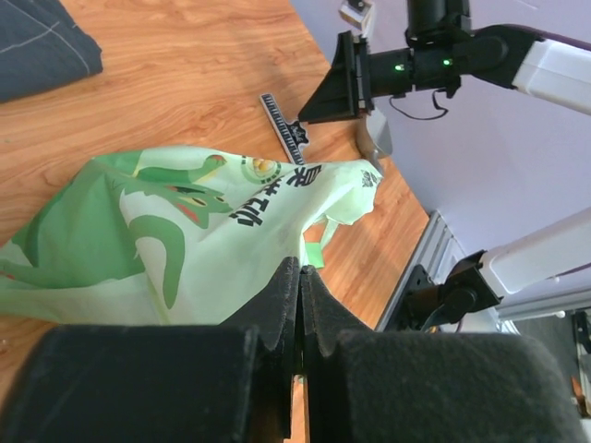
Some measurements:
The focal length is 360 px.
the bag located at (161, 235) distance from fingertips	98 millimetres
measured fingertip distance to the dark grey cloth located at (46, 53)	330 millimetres
